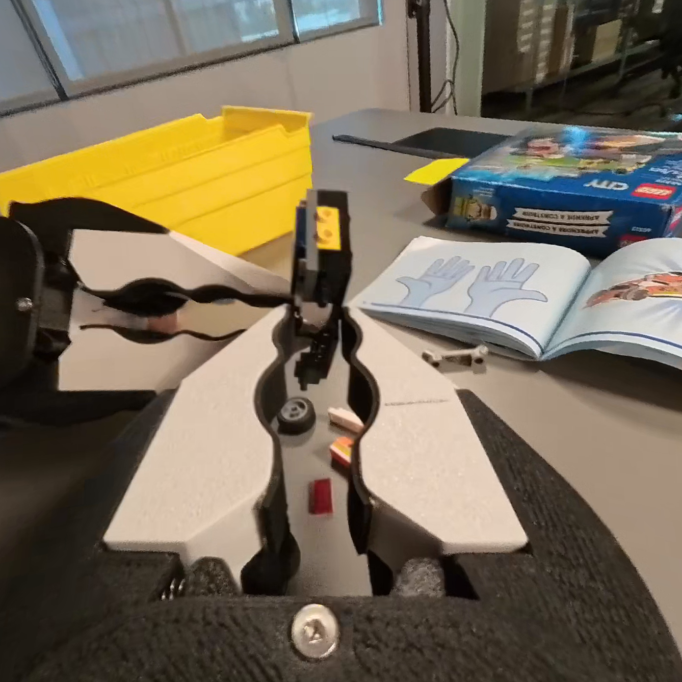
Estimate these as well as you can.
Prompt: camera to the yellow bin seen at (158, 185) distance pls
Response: approx. 33 centimetres

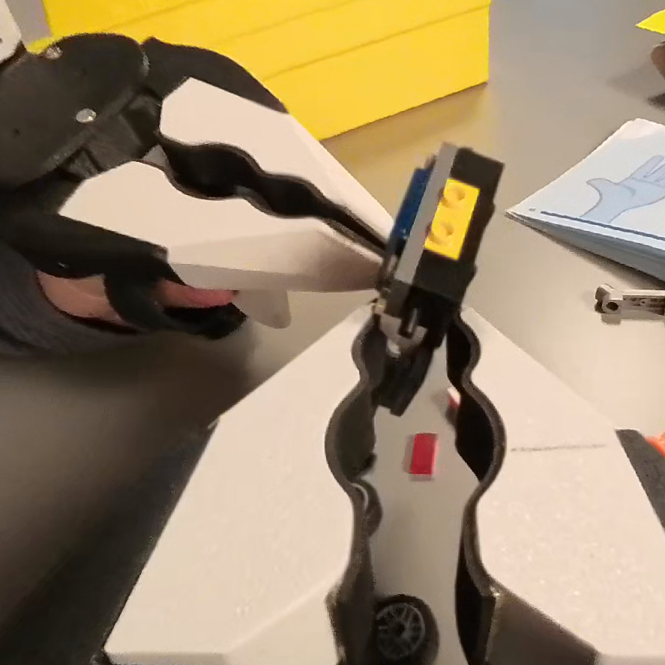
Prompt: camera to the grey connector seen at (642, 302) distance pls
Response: approx. 23 centimetres

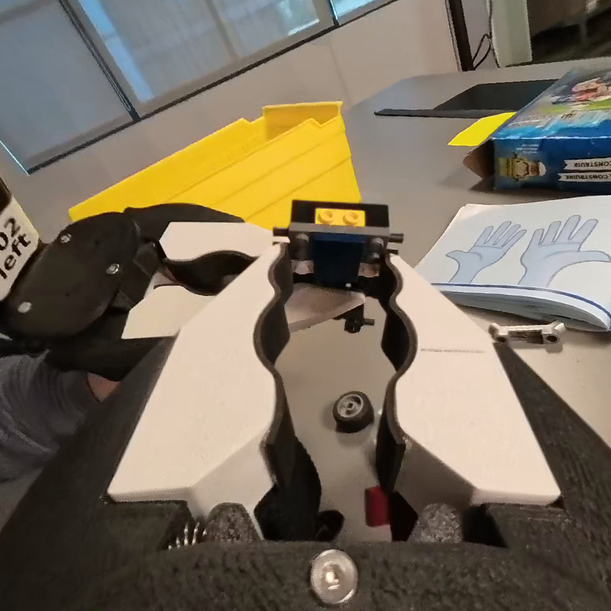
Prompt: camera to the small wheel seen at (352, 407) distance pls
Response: approx. 22 centimetres

